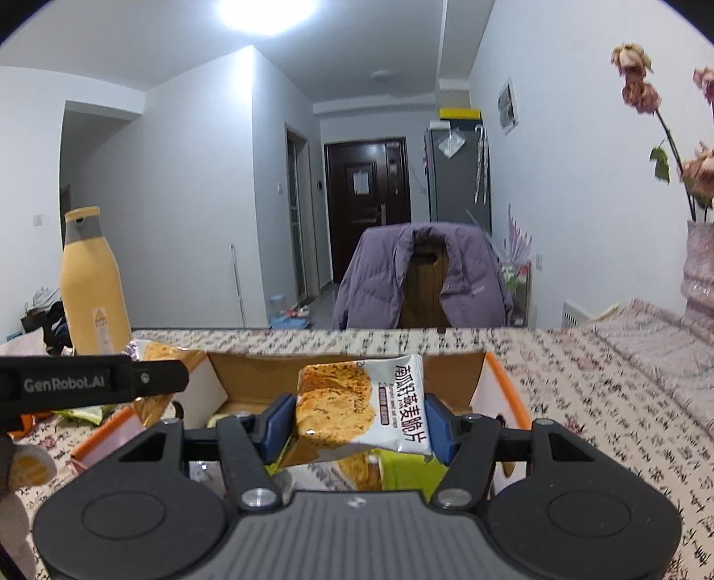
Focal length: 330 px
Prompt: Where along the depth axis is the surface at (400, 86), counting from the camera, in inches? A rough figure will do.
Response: The surface at (400, 86) sits about 136 in away.

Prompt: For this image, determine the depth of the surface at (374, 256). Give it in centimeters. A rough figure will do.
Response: Approximately 115 cm.

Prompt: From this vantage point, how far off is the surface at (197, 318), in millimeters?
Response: 2939 mm from the camera.

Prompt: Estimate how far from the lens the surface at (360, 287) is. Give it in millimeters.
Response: The depth is 1156 mm.

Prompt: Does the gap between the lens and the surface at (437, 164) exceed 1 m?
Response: yes

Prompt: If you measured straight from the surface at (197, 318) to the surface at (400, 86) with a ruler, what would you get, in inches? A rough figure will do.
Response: About 145 in.

